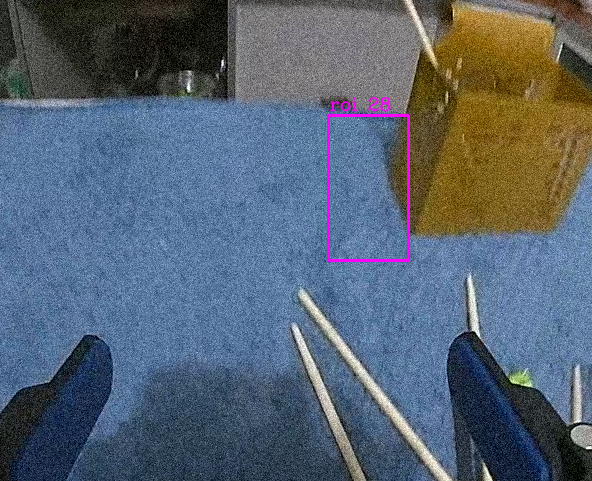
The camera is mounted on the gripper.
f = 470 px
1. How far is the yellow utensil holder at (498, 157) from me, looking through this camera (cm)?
around 32.4 cm
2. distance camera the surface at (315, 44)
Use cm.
around 117.8 cm
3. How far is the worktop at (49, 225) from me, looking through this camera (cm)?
around 33.5 cm
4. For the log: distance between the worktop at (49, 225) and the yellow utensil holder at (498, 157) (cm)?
around 34.9 cm
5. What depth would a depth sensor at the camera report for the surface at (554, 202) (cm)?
around 36.7 cm
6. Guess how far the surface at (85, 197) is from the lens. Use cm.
around 36.2 cm
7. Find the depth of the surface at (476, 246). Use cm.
around 36.9 cm
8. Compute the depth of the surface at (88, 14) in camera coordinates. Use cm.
around 105.2 cm
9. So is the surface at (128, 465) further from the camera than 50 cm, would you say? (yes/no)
no
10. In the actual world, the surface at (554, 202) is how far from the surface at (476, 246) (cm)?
around 8.6 cm
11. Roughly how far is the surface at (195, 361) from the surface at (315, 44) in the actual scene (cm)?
around 108.8 cm
